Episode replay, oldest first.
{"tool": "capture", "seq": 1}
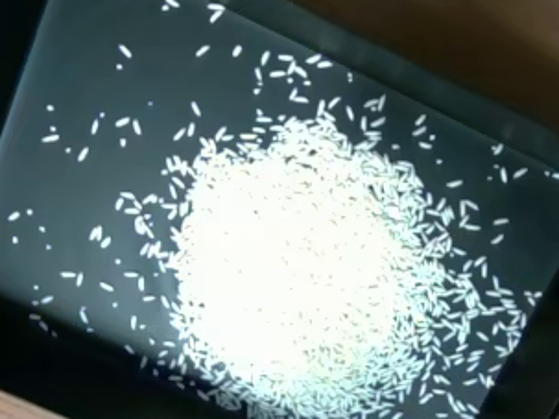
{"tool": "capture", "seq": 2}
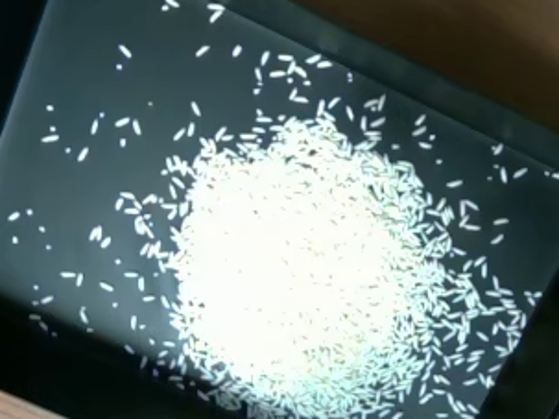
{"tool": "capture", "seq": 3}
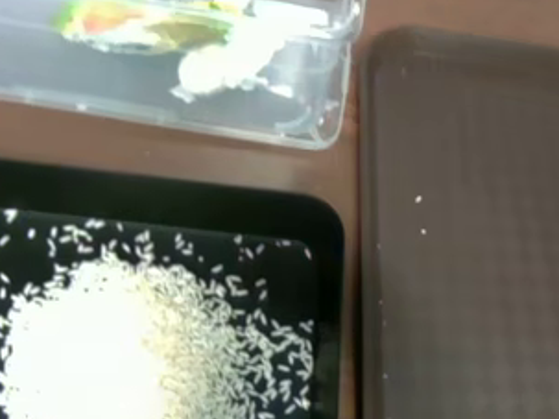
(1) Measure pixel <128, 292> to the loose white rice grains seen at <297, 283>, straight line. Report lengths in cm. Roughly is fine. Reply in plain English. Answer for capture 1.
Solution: Straight-line distance, pixel <128, 292> to the loose white rice grains seen at <297, 283>: 8cm.
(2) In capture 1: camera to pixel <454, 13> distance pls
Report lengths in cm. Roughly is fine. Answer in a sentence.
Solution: The distance between the lens and pixel <454, 13> is 25cm.
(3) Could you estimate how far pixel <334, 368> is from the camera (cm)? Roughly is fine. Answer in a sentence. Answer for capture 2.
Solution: Measured from the camera, pixel <334, 368> is 27cm away.
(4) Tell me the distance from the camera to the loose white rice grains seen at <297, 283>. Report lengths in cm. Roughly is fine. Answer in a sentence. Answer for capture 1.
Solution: Along the camera's viewing axis, the loose white rice grains seen at <297, 283> are 27cm out.
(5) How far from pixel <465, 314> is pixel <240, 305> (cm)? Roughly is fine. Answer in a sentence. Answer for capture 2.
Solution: Pixel <465, 314> lies at a distance from pixel <240, 305> of about 10cm.
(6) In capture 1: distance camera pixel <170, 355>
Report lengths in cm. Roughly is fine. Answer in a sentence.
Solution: The camera depth at pixel <170, 355> is 28cm.
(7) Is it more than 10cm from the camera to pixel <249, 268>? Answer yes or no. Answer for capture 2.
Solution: Yes.
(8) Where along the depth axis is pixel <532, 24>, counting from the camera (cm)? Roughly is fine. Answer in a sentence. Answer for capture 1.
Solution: From the lens, pixel <532, 24> is about 24cm away.
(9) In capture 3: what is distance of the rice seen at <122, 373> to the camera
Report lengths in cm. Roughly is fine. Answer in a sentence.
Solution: The rice seen at <122, 373> is at a depth of 33cm.
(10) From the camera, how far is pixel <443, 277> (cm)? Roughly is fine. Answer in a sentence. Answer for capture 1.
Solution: Seen from the camera, pixel <443, 277> lies at a depth of 26cm.
